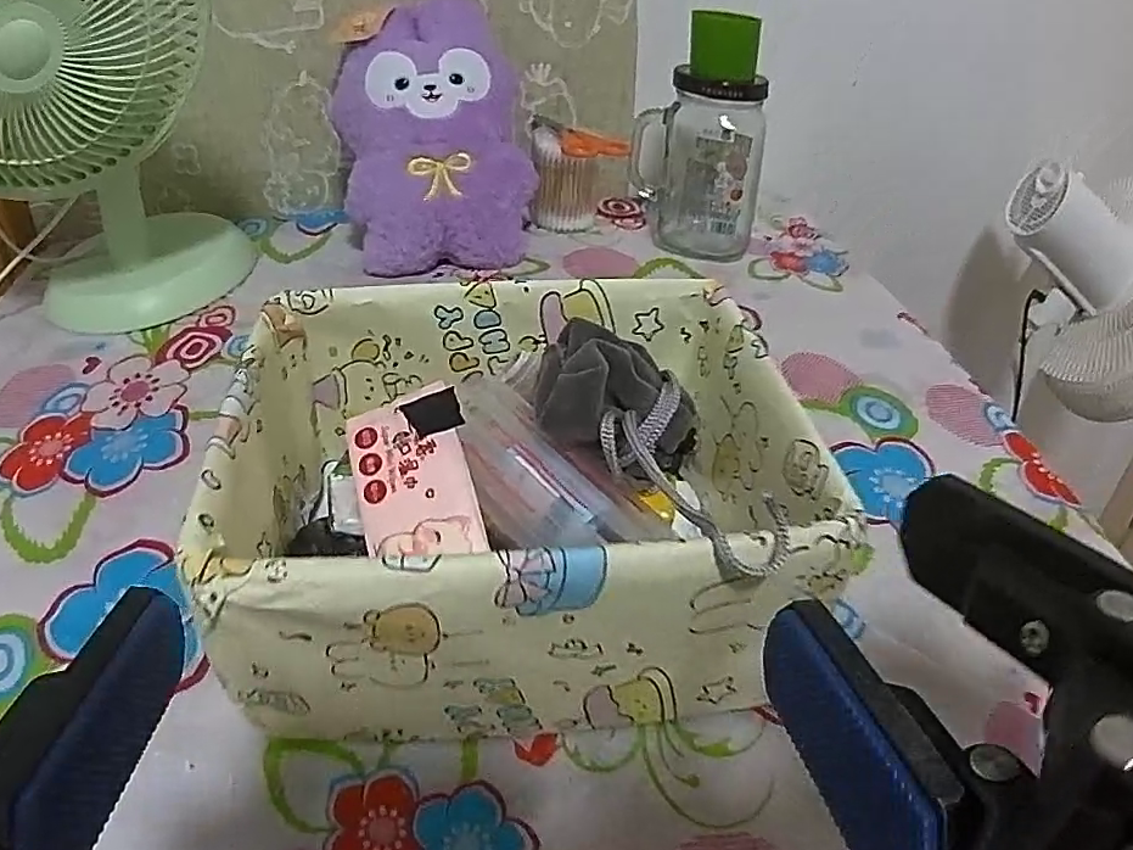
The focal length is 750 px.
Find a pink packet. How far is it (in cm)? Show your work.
Position in the image: (410, 468)
Edge pixels: (359, 490), (466, 466)
Span in pixels = sqrt((466 - 359)**2 + (490 - 466)**2) = 110 px
Actual span ~ 3.8 cm
Depth = focal length * actual span / span in pixels = 750 * 3.8 / 110 = 25.9 cm
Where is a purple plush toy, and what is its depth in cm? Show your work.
Position in the image: (424, 99)
Edge pixels: (352, 151), (511, 123)
Span in pixels = sqrt((511 - 352)**2 + (151 - 123)**2) = 161 px
Actual span ~ 11.7 cm
Depth = focal length * actual span / span in pixels = 750 * 11.7 / 161 = 54.5 cm
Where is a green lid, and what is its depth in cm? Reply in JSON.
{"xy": [721, 39], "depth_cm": 46.1}
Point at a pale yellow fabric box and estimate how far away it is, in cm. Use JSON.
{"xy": [545, 638], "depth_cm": 19.9}
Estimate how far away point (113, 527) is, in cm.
32.6
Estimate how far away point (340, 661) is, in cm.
20.0
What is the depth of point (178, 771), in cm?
22.6
